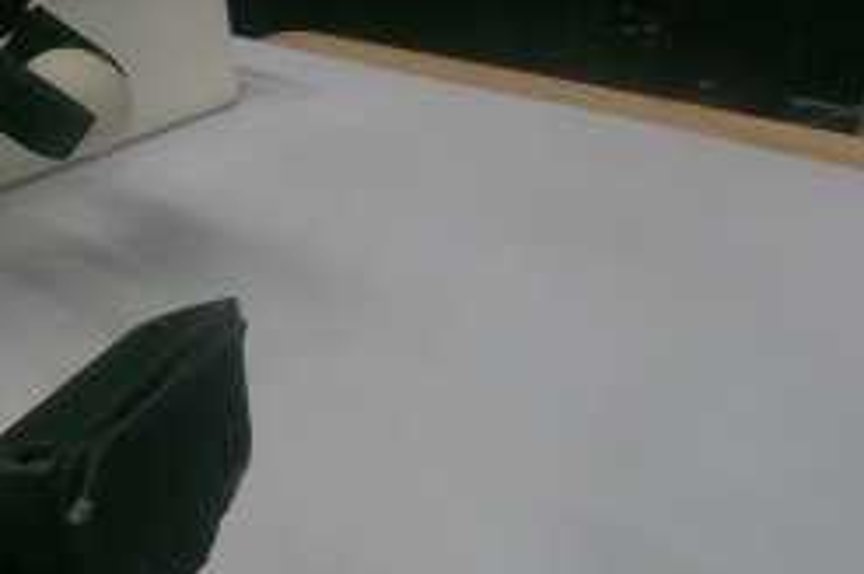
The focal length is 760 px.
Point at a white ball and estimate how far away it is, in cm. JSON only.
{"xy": [75, 68], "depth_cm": 27.3}
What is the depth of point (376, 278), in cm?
33.7
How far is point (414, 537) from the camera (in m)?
0.220
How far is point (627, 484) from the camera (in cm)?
23.4
